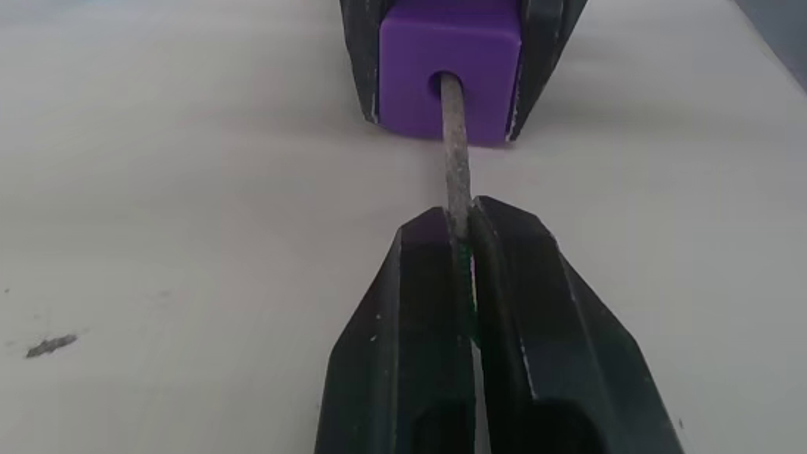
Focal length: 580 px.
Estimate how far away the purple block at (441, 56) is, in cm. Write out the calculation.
Real size ≈ 2.9 cm
Opposite edges: (379, 49), (516, 65)
Apparent size = sqrt((516 - 379)^2 + (65 - 49)^2) = 138 px
Depth = focal length * real size / apparent size = 580 * 2.9 / 138 = 12.2 cm
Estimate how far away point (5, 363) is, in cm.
9.3
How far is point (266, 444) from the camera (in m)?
0.084
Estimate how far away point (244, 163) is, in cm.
12.7
